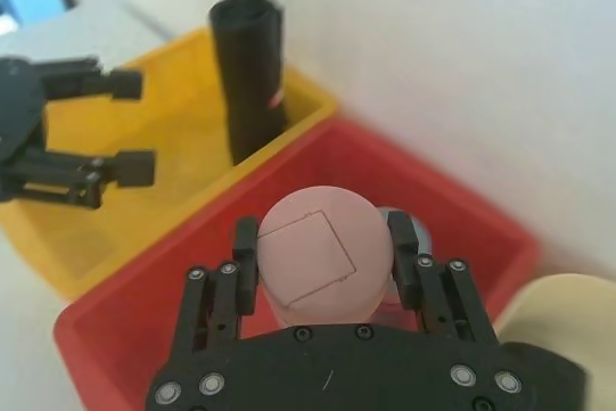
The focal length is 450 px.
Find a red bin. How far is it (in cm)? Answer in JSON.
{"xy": [113, 335], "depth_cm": 27.1}
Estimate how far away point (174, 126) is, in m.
0.446
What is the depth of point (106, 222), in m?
0.371
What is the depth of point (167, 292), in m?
0.296
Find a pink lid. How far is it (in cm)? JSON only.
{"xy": [325, 247], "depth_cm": 15.1}
